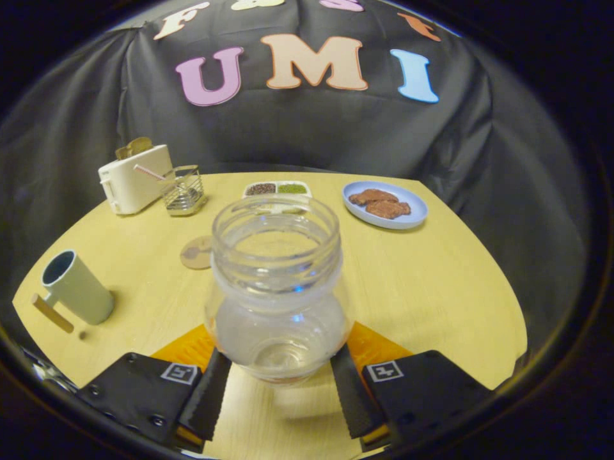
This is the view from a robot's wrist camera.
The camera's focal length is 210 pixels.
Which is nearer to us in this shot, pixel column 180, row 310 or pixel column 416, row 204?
Pixel column 180, row 310 is nearer.

